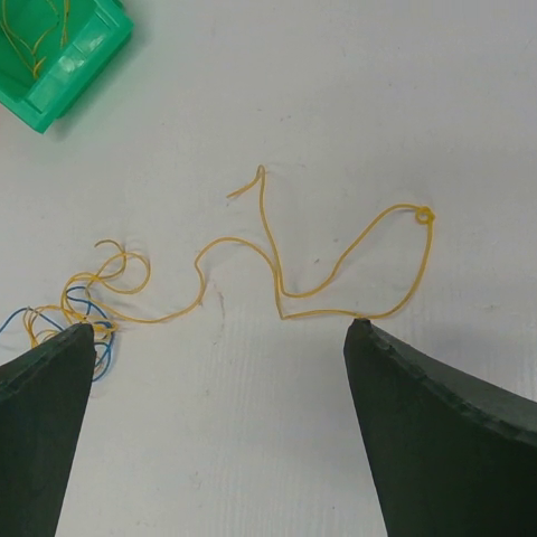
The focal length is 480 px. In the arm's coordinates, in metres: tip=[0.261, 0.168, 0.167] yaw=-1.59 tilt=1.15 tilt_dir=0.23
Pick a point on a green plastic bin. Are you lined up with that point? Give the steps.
Green plastic bin: pixel (26, 95)
Spot straight below the gripper: (344, 342)
Error right in the image ~ -0.239 m
Error up in the image ~ 0.206 m
Image right, in the arm's axes = (cos(yaw), sin(yaw)) = (cos(-1.59), sin(-1.59)) = (-0.019, -1.000)
Image up, in the arm's axes = (-sin(yaw), cos(yaw)) = (1.000, -0.019)
Move = error right * image right + error up * image up = -0.239 * (-0.019, -1.000) + 0.206 * (1.000, -0.019) = (0.211, 0.235) m
Target = tip + move = (0.261, 0.168) + (0.211, 0.235) = (0.472, 0.403) m
Distance to move = sqrt(0.211**2 + 0.235**2) = 0.316 m
Lined up (within 0.02 m)? 0.316 >= 0.02, so no
